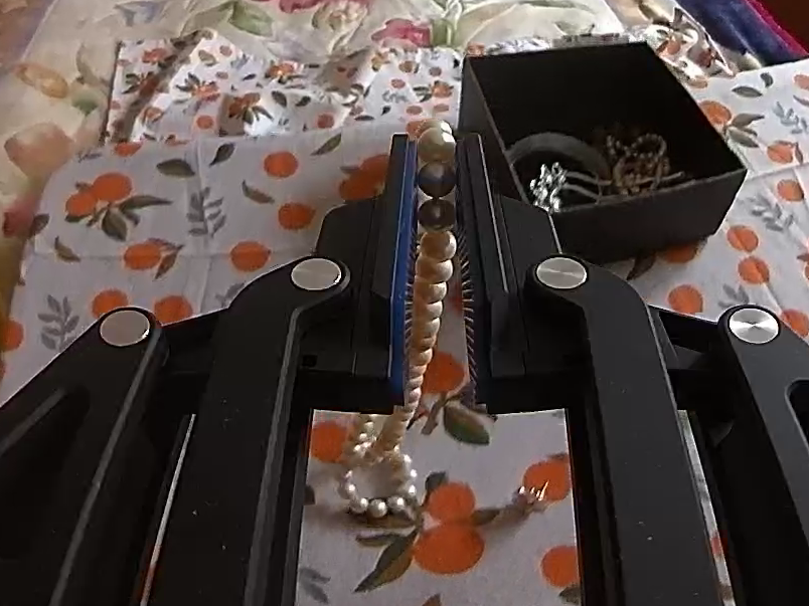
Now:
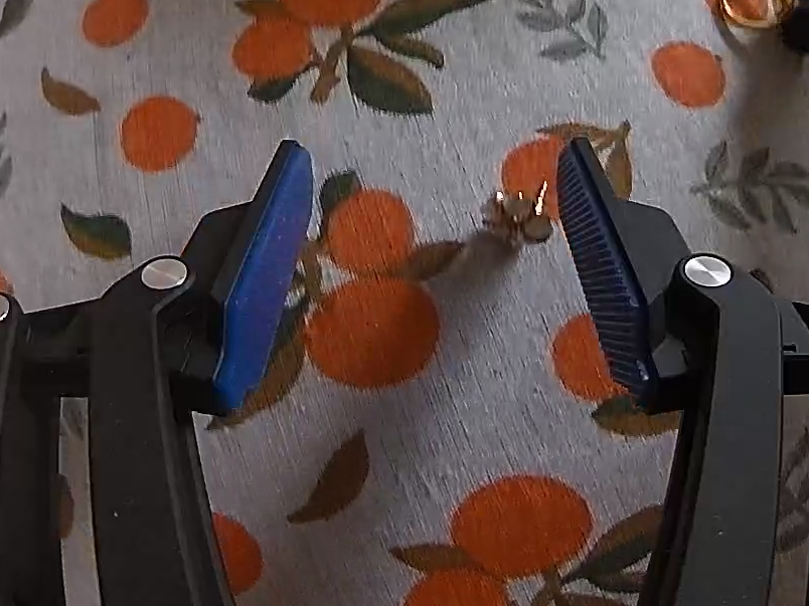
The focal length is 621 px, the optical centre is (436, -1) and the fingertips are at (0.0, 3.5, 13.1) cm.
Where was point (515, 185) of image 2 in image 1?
[530, 484]
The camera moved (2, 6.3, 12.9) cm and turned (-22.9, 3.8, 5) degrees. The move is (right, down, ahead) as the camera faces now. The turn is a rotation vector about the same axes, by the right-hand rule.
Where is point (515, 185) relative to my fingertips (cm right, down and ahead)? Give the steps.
In image 1: (530, 484)
Lens distortion: too large to triangulate
Depth ~ 13.6 cm
Right of the camera = (x - centre x) * depth / focal length = (515 - 436) * 13.6 / 621 = 1.7 cm
Down from the camera = (y - centre y) * depth / focal length = (185 - (-1)) * 13.6 / 621 = 4.1 cm
Offset = (right, down, depth) - fingertips = (1.7, 4.1, 13.6) - (0.0, 3.5, 13.1) = (1.7, 0.6, 0.5) cm
If I closed now, would that point be between the fingertips? yes
